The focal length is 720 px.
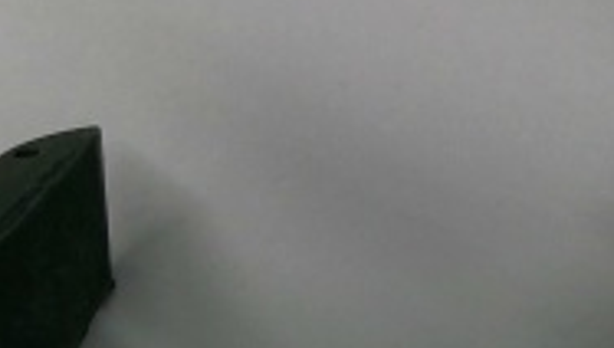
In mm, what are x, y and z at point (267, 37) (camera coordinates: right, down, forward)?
(-7, -23, 119)

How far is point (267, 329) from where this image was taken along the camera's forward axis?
10.0cm

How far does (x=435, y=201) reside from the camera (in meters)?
0.106

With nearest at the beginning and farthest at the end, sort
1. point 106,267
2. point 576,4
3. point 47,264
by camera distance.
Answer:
point 47,264
point 106,267
point 576,4

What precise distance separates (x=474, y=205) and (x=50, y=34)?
0.076 meters

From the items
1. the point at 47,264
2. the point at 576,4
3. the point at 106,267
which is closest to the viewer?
the point at 47,264

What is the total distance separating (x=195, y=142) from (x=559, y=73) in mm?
60

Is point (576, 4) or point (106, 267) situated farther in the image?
point (576, 4)

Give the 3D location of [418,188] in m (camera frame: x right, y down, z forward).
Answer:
(0.017, 0.002, 0.107)

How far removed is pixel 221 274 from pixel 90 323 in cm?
1.9

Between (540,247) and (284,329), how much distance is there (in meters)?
0.038

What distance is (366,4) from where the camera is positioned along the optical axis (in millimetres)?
121

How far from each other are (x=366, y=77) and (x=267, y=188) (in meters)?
0.025

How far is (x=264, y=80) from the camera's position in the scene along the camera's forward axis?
0.116 metres

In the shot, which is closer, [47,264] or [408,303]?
[47,264]

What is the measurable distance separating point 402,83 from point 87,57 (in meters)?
0.053

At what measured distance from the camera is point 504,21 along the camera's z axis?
0.118 meters

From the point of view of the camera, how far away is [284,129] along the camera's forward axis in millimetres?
112

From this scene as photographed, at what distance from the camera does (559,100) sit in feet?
0.368

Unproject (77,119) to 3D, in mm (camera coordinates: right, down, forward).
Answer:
(-37, -9, 114)

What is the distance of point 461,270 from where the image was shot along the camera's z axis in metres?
0.102

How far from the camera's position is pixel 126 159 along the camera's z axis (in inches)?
4.38

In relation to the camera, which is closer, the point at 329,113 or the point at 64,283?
the point at 64,283
